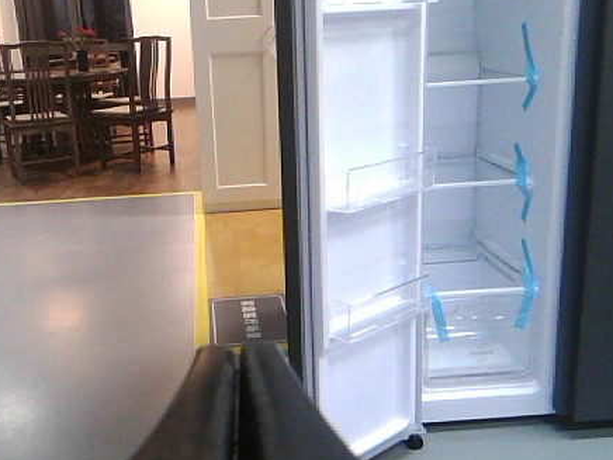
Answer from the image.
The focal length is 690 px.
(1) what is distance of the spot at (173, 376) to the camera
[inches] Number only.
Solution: 84.4
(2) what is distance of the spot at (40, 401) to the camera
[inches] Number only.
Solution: 78.9
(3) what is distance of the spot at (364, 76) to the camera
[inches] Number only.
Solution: 55.0
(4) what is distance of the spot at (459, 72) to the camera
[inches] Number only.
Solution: 81.3
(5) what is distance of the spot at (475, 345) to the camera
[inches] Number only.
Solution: 72.8
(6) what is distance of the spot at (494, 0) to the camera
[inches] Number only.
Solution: 76.4
